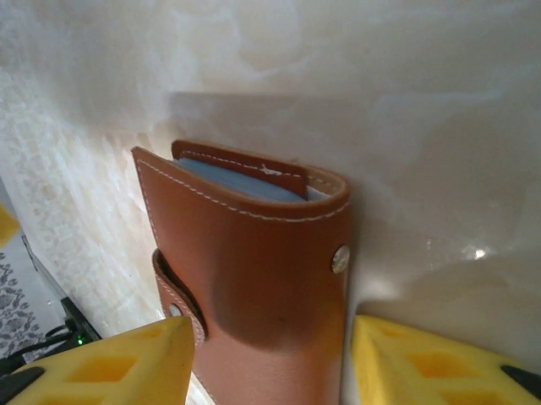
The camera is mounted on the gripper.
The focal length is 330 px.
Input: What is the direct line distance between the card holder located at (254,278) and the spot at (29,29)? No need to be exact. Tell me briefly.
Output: Somewhere around 21 cm.
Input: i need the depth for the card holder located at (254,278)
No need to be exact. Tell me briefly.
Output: Depth: 8 cm.
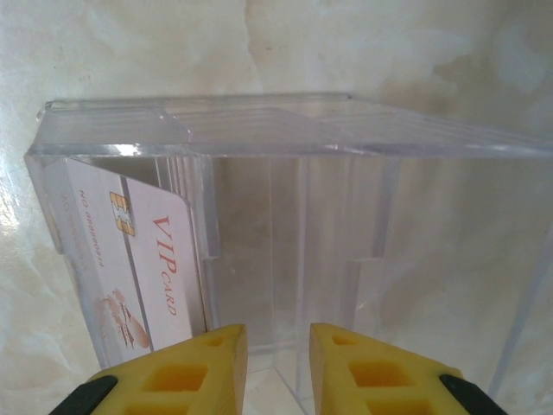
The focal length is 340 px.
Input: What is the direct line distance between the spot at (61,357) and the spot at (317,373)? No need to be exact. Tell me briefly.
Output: Somewhere around 12 cm.
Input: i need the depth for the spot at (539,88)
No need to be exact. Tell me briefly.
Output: Depth: 12 cm.
